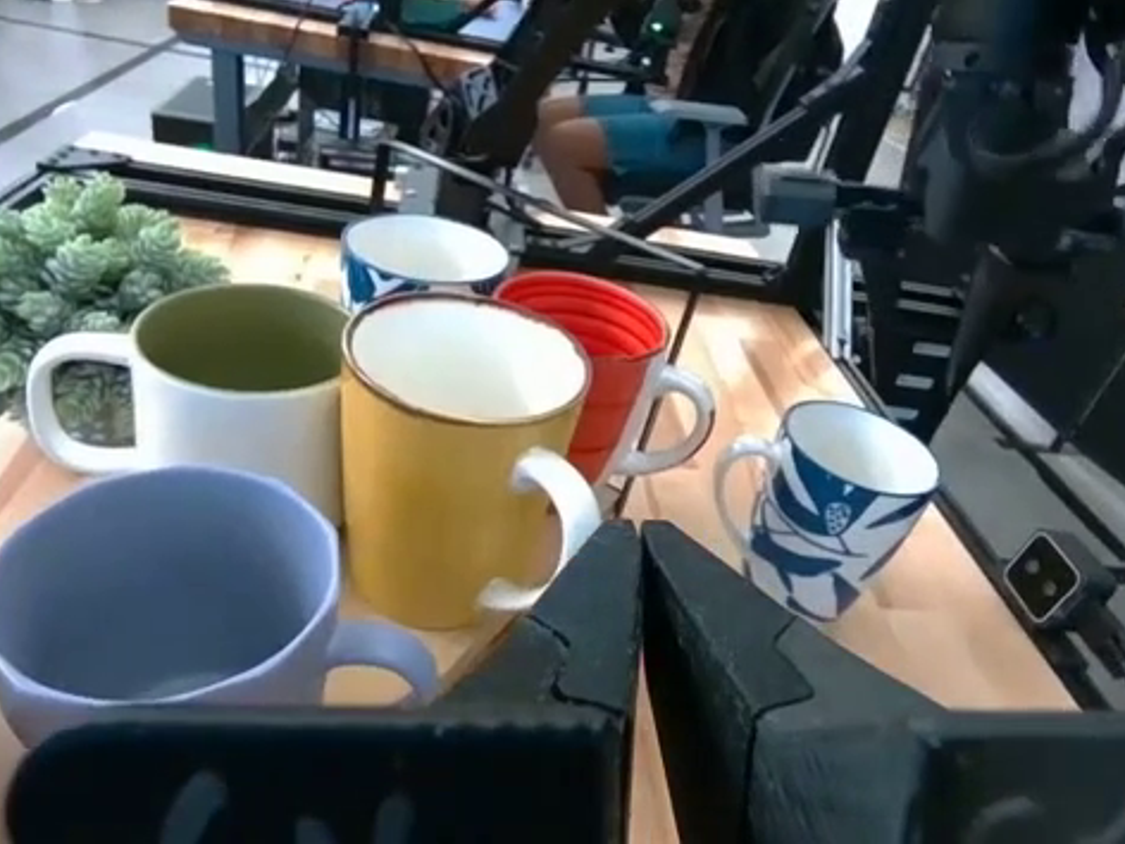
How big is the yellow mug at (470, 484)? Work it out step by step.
True size: about 13.3 cm
Endpoints: (461, 296), (477, 615)
Size in the image = sqrt((477 - 461)^2 + (615 - 296)^2) = 319 px
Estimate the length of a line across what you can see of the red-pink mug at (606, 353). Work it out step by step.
True size: about 10.8 cm
Endpoints: (570, 274), (659, 470)
Size in the image = sqrt((659 - 570)^2 + (470 - 274)^2) = 215 px
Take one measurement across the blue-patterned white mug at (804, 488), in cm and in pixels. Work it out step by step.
True size: about 9.9 cm
Endpoints: (739, 439), (892, 554)
Size in the image = sqrt((892 - 739)^2 + (554 - 439)^2) = 191 px
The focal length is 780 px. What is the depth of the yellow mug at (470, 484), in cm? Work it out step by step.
Depth = focal length * true size / size in the image = 780 * 13.3 / 319 = 32.5 cm
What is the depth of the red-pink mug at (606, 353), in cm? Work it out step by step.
Depth = focal length * true size / size in the image = 780 * 10.8 / 215 = 39.2 cm
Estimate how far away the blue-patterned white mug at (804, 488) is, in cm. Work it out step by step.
Depth = focal length * true size / size in the image = 780 * 9.9 / 191 = 40.4 cm
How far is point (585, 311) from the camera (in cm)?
39.3
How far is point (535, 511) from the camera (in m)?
0.291
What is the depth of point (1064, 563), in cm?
45.6
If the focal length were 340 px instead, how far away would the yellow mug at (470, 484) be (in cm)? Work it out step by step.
Depth = focal length * true size / size in the image = 340 * 13.3 / 319 = 14.2 cm
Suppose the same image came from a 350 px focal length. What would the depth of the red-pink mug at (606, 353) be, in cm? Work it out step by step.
Depth = focal length * true size / size in the image = 350 * 10.8 / 215 = 17.6 cm
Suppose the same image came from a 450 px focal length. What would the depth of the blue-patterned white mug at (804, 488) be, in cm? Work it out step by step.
Depth = focal length * true size / size in the image = 450 * 9.9 / 191 = 23.3 cm
